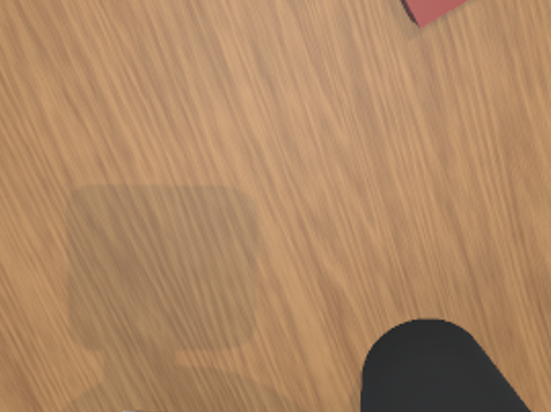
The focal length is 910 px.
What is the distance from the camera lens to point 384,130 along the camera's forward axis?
11.71 inches

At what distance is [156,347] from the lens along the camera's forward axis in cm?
32.2

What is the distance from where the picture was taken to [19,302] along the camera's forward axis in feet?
1.037

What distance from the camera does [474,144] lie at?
0.299 m

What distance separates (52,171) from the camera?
30.2 centimetres

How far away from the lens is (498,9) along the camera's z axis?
28.5 cm

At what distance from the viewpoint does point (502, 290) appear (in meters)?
0.315

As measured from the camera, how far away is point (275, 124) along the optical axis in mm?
297
